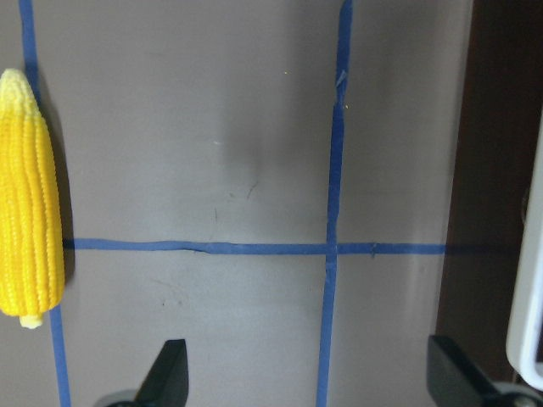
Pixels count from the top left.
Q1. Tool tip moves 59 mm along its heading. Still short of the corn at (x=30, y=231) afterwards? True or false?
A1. true

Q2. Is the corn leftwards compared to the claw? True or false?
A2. true

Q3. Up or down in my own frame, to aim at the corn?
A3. up

